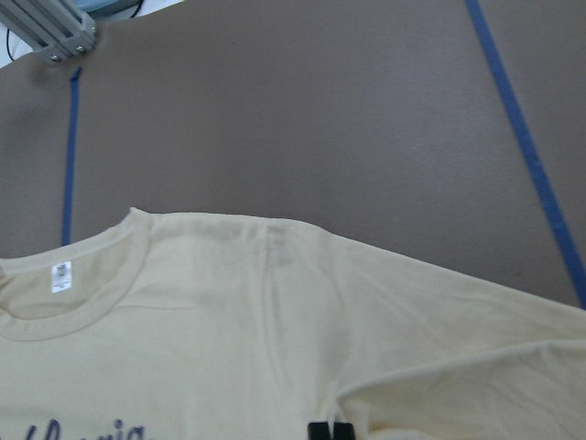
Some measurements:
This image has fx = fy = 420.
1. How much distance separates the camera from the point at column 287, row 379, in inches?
That's 11.7 inches.
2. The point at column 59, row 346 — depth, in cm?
The point at column 59, row 346 sits about 36.0 centimetres away.
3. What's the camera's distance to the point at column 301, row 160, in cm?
35.2 centimetres from the camera.
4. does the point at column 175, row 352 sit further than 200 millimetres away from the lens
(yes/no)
yes
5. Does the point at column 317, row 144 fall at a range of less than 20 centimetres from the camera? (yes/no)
no
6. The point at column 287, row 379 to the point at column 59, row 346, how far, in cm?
I get 20.5 centimetres.
